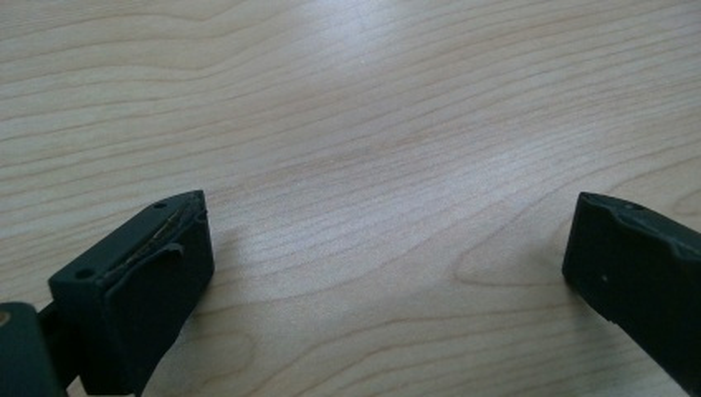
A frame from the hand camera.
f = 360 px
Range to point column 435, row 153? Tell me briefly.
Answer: It's 0.111 metres away.
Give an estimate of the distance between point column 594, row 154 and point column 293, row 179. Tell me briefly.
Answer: The distance is about 0.093 metres.
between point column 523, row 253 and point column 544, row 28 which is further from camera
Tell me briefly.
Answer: point column 544, row 28
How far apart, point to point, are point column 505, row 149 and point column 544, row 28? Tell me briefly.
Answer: Looks like 0.057 metres.
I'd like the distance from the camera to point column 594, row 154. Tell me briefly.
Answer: Roughly 0.110 metres.
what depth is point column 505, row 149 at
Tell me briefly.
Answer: Somewhere near 0.111 metres.
